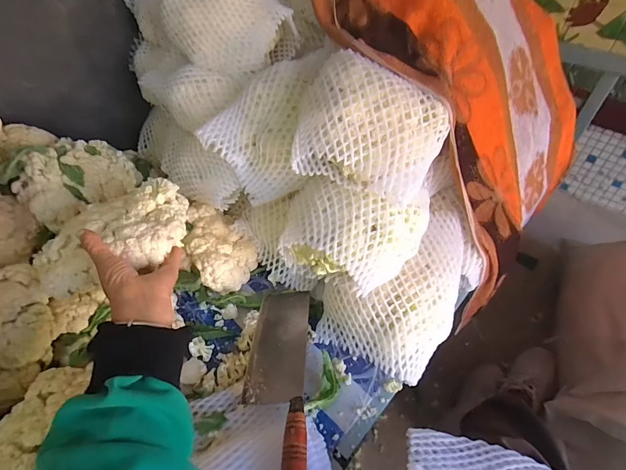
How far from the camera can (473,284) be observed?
59.8cm

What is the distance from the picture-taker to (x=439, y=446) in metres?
0.45

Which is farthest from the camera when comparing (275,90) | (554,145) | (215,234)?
(554,145)

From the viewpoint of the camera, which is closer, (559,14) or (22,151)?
(22,151)

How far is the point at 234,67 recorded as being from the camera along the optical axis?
0.57m

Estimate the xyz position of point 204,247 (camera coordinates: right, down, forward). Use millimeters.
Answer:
(-173, 20, 556)

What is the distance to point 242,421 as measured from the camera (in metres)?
0.46

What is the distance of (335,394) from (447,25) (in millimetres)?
567

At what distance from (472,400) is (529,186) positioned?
492mm

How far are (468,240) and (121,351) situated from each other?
0.51 meters

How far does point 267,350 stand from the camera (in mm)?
517

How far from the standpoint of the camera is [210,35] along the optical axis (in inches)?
21.81

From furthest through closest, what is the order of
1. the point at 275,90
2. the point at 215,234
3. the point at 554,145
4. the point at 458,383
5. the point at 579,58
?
the point at 579,58, the point at 458,383, the point at 554,145, the point at 215,234, the point at 275,90

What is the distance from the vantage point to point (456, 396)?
84.6 cm

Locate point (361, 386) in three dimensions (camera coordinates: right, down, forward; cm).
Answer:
(7.0, 22.1, 50.9)

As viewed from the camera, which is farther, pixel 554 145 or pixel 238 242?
pixel 554 145

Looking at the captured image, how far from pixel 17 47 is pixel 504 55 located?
86.1cm

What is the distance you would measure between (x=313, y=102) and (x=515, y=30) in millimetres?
433

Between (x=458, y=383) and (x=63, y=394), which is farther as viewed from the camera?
(x=458, y=383)

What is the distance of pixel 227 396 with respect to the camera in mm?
488

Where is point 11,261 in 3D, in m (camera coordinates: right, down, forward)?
(-0.426, 0.037, 0.498)

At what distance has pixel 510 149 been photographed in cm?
62.4

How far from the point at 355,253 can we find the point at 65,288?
13.80 inches
